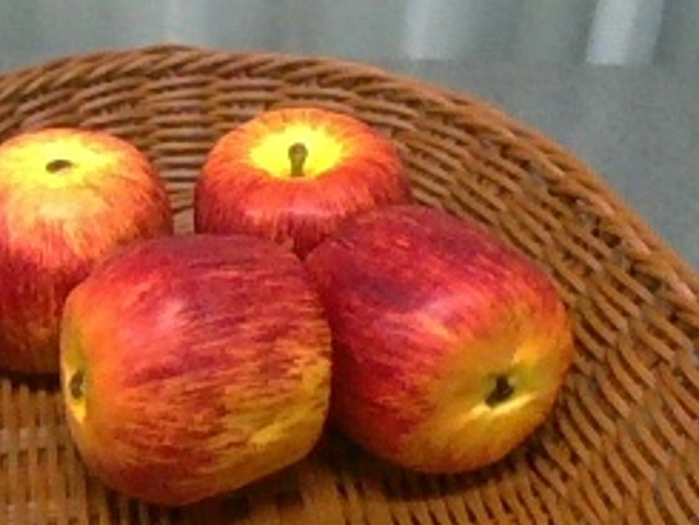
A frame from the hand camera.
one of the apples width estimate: 6.6 cm
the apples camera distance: 26.4 cm
